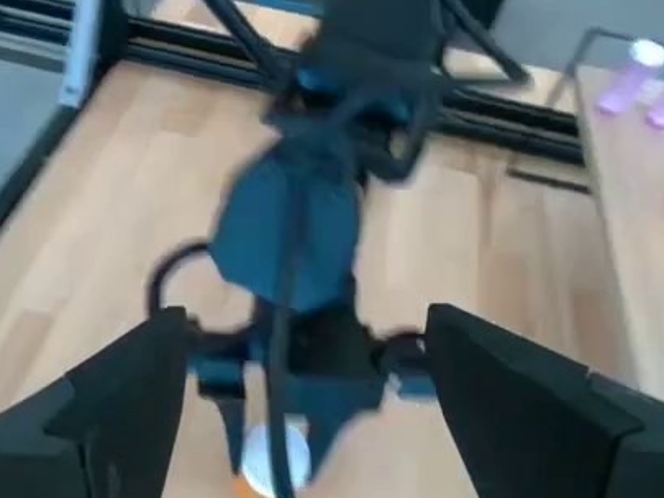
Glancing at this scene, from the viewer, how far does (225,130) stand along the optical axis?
628mm

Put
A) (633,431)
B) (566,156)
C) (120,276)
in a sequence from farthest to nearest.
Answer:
(566,156) → (120,276) → (633,431)

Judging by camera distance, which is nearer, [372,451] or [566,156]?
[372,451]

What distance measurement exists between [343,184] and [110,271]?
13.65 inches

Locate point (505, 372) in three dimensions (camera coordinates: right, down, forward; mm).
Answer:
(25, 18, 83)

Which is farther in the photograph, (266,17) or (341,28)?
(266,17)

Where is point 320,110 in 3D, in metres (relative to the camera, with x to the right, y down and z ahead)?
(-0.007, -0.071, 0.272)

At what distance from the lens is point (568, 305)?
57.0 centimetres

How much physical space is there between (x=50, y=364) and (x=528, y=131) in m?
0.610

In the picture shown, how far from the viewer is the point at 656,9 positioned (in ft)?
9.177

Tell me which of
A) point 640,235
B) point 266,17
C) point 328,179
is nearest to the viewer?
point 328,179

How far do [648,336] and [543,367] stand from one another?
1.124ft

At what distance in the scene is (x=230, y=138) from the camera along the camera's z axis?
62.1 centimetres

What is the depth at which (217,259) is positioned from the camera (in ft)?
0.754

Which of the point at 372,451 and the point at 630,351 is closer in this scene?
the point at 630,351

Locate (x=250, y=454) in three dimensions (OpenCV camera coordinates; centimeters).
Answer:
(-5.4, 13.4, 33.9)

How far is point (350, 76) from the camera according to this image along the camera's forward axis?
276 mm

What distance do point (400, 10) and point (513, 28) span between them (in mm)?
2486

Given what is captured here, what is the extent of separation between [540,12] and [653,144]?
2.428 meters

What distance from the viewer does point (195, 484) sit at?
1.297 ft

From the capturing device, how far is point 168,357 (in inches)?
3.35

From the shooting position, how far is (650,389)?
13.86 inches

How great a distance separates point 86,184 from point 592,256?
558mm
